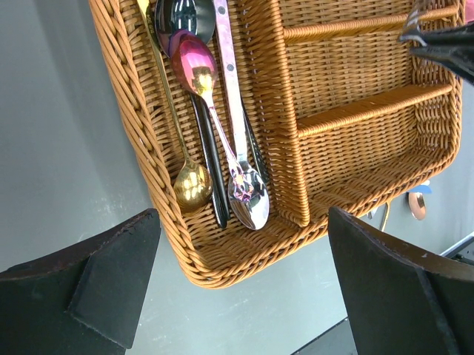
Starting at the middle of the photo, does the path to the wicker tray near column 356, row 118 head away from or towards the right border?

Towards

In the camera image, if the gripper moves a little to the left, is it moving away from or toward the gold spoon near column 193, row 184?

Toward

